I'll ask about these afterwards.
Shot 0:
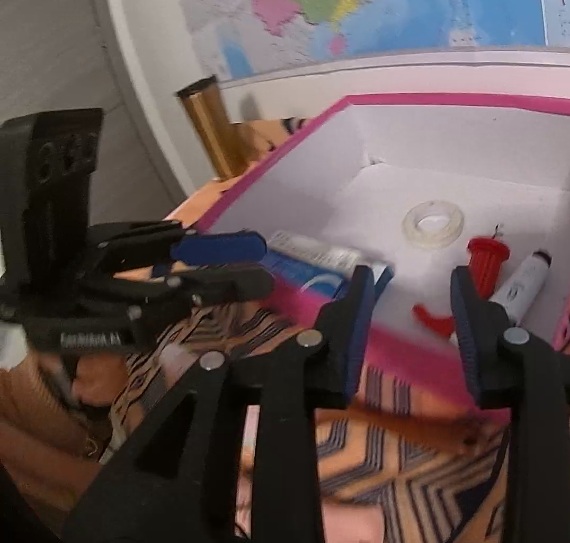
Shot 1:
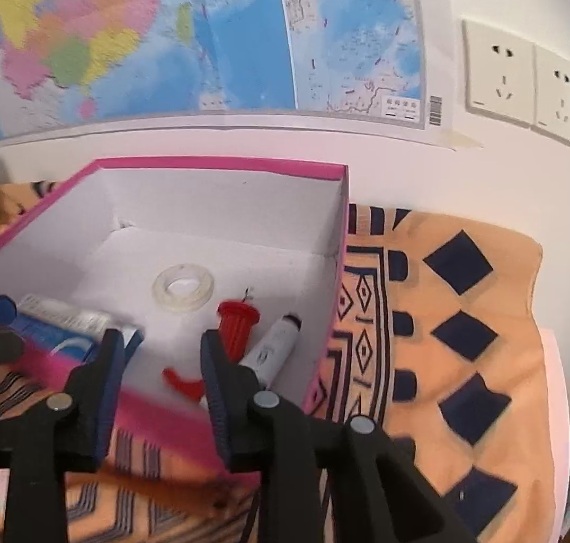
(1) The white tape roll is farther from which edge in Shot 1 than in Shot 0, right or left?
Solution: right
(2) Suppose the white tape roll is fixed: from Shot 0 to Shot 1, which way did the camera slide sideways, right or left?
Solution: right
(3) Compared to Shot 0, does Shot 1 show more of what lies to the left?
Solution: no
